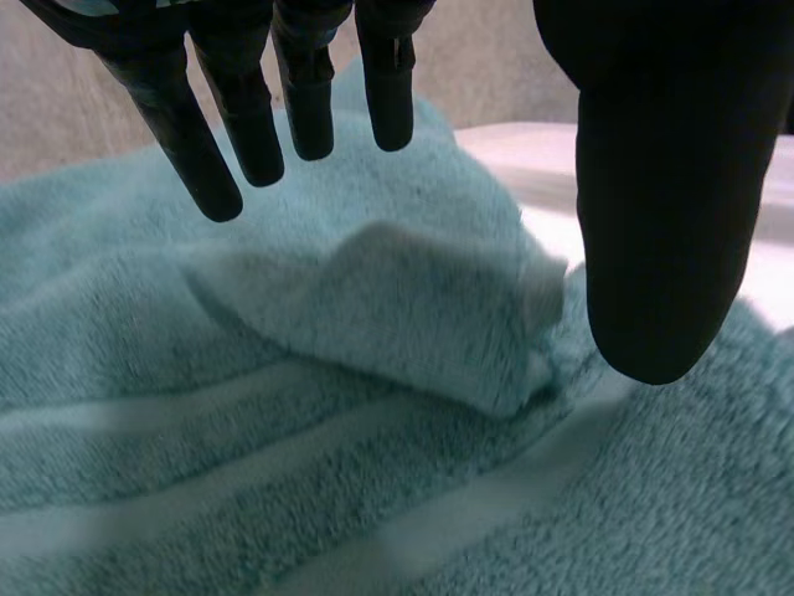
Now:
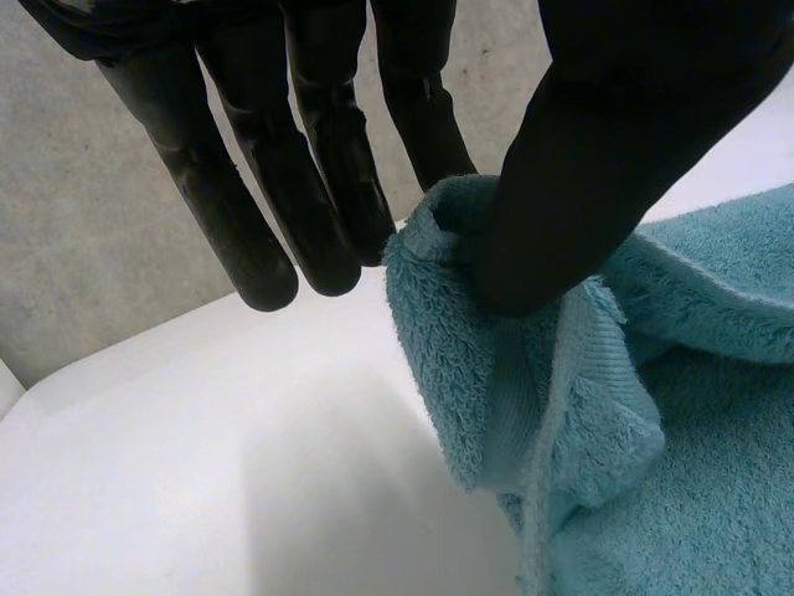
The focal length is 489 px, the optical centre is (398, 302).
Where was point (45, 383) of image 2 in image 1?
out of view
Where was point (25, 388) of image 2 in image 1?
out of view
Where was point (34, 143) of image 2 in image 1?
out of view
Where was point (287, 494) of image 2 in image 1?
out of view
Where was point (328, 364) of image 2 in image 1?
out of view
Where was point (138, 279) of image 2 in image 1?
out of view
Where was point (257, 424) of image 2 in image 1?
out of view
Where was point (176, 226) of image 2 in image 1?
out of view
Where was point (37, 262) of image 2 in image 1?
out of view
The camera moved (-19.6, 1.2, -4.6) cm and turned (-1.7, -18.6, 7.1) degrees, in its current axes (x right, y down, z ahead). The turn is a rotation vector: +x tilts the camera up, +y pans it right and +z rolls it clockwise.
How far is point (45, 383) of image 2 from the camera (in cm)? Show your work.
Match in image 1: out of view, so can't triangulate
Depth ≈ 56.8 cm
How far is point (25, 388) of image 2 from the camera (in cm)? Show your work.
Match in image 1: out of view, so can't triangulate
Depth ≈ 58.3 cm
